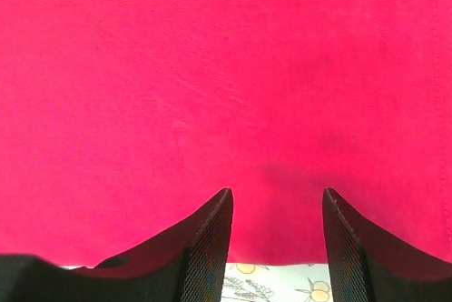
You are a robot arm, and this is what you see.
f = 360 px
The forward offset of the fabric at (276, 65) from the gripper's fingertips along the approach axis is 2.6 inches.
